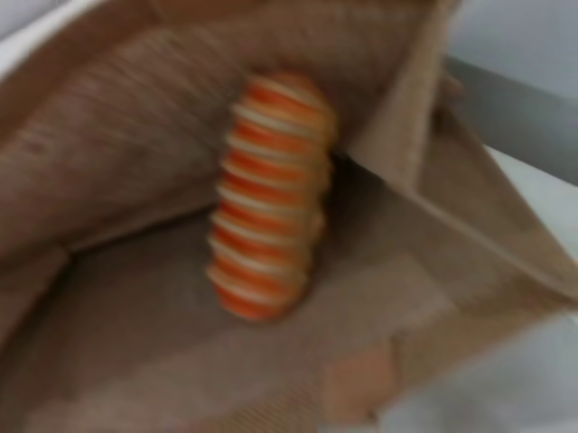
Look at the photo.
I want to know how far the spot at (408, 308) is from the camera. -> approximately 27.7 cm
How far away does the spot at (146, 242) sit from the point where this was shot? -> approximately 39.4 cm
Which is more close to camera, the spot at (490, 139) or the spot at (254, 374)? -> the spot at (254, 374)
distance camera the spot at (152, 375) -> approximately 32.1 cm
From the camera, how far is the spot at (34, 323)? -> approximately 36.6 cm
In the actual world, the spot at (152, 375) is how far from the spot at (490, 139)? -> approximately 28.7 cm
